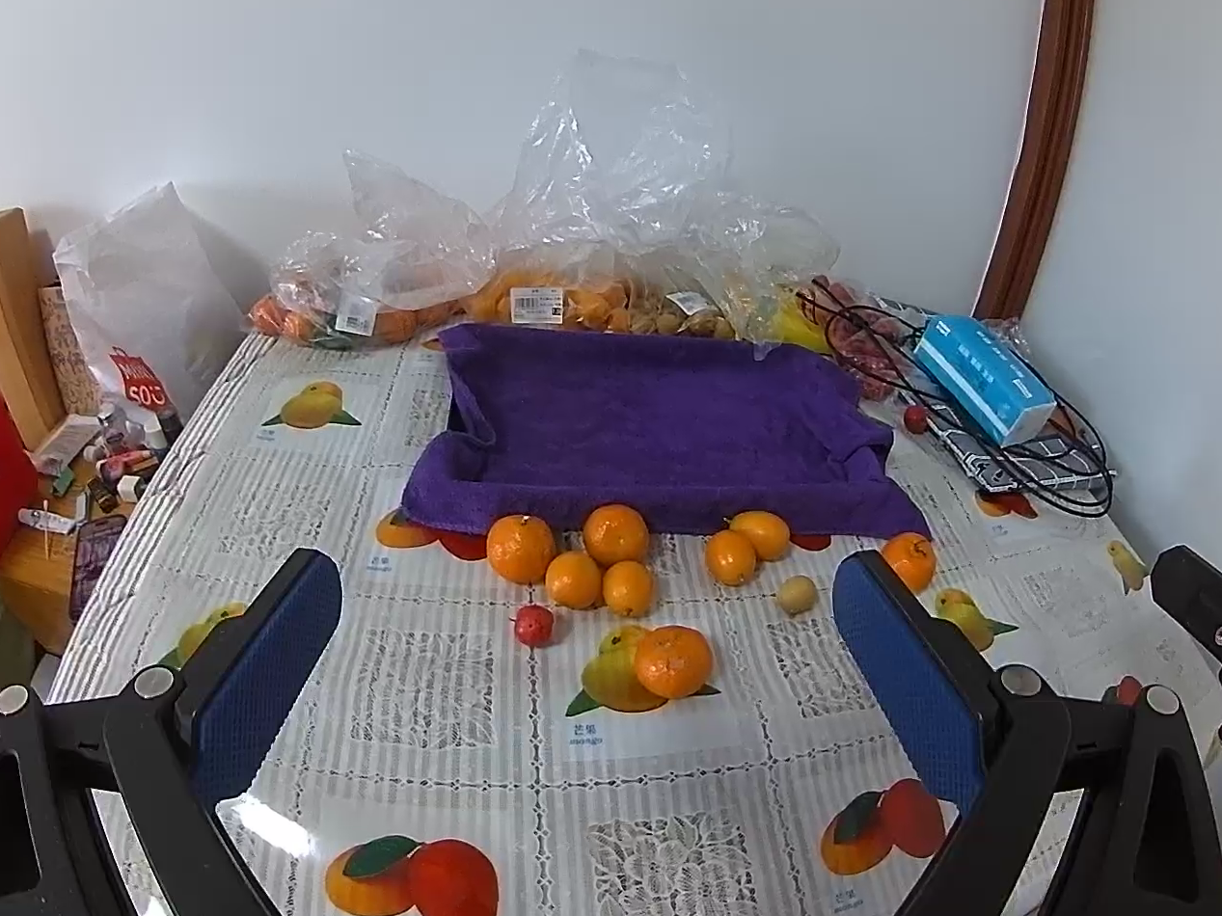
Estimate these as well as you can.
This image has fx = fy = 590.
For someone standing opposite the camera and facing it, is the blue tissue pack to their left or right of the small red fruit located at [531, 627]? Left
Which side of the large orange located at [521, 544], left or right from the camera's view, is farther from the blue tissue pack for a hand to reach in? Left
